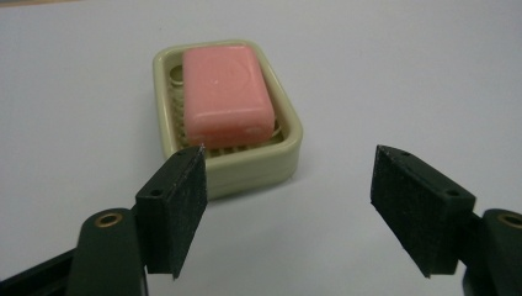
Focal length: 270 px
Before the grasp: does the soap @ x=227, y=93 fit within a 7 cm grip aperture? Yes.
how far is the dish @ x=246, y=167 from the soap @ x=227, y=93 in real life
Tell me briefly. The straight-line distance between the soap @ x=227, y=93 and the dish @ x=246, y=167 is 5 cm.
